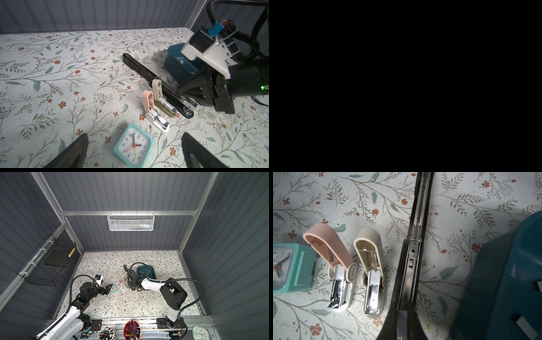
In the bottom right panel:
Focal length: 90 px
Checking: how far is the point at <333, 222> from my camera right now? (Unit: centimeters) Roughly 16.0 centimeters from the viewpoint.
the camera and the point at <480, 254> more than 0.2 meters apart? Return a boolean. false
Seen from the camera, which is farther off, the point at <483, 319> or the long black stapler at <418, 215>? the long black stapler at <418, 215>
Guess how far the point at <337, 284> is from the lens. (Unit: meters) 0.126 meters or so.
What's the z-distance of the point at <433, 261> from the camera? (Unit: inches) Its depth is about 5.8 inches.
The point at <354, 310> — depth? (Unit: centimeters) 13.7 centimeters or so.
